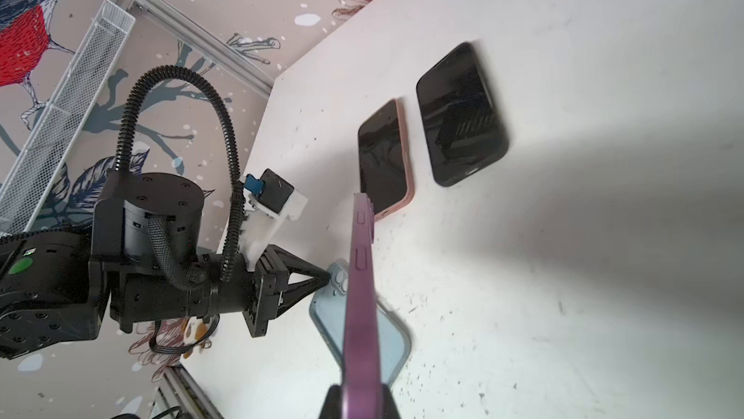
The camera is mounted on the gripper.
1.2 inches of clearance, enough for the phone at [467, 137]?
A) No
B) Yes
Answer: A) No
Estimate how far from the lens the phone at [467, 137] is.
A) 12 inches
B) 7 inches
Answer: A) 12 inches
